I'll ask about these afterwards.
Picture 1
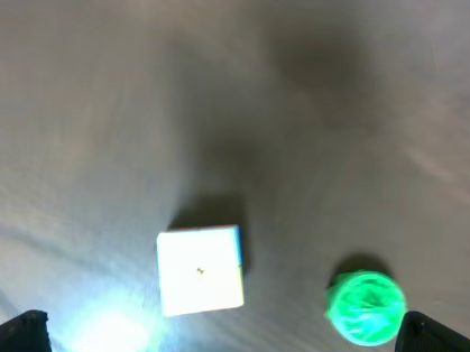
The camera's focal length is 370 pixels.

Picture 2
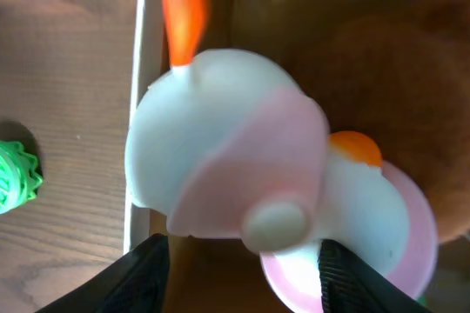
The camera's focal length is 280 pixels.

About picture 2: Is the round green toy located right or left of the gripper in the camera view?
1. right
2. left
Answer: 2.
